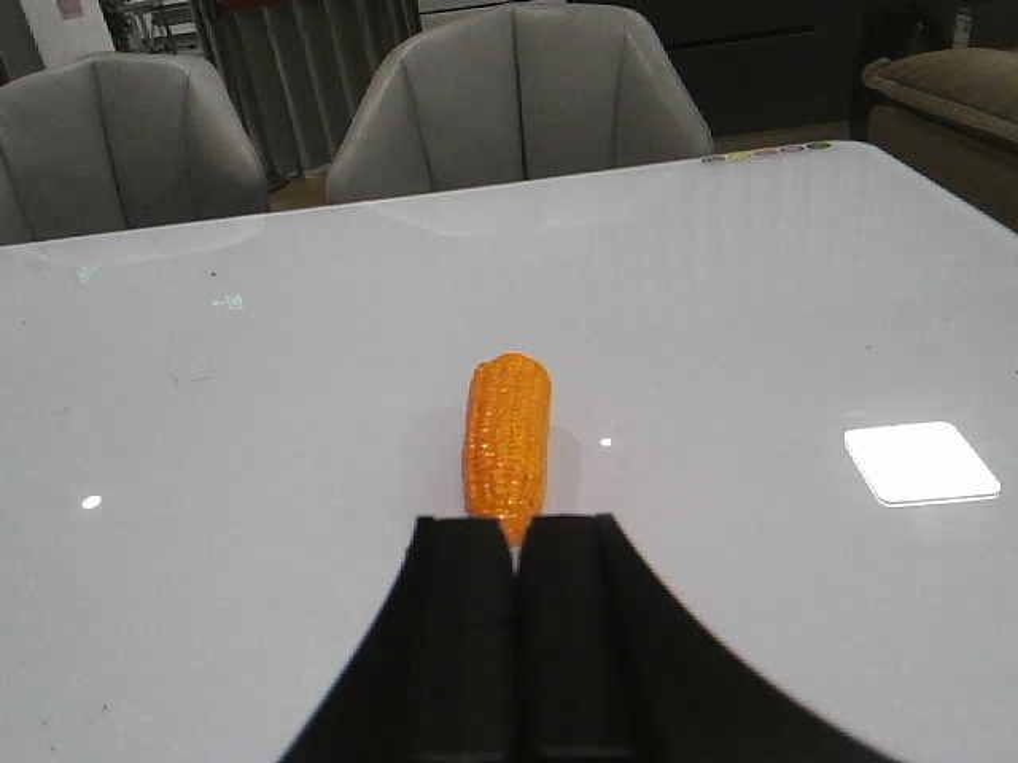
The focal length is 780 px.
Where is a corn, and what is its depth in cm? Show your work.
Pixel: (511, 388)
Endpoints: (465, 446), (546, 452)
Size in the image = sqrt((546 - 465)^2 + (452 - 446)^2) = 81 px
Physical size ≈ 4.0 cm
Depth = focal length * physical size / size in the image = 780 * 4.0 / 81 = 38.5 cm
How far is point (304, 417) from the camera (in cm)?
49.4
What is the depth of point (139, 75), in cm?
114.9
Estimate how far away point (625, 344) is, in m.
0.522
